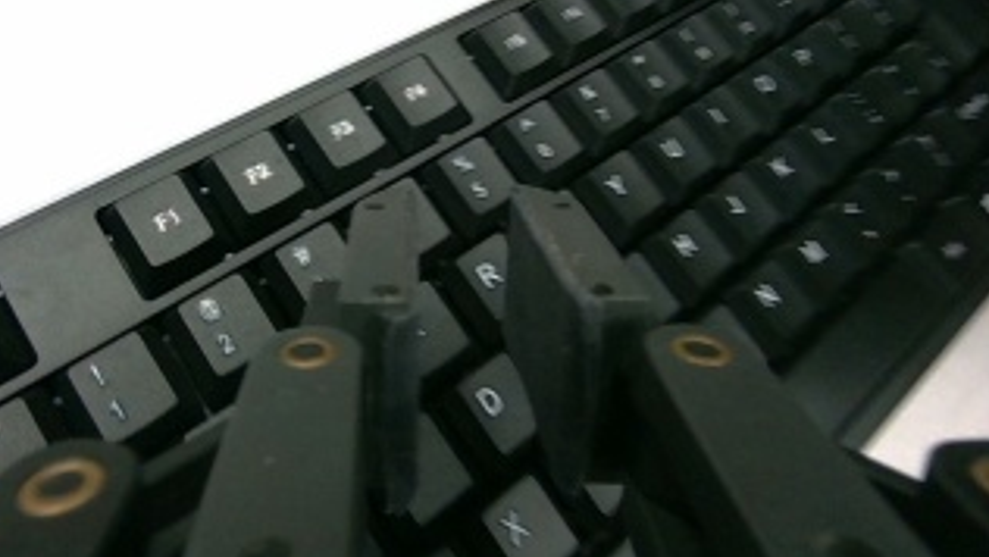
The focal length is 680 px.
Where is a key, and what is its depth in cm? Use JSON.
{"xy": [258, 186], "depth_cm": 12.6}
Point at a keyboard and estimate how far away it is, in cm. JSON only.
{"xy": [777, 79], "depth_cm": 17.2}
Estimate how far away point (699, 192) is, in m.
0.159
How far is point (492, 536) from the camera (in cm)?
11.3
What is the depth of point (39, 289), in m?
0.113
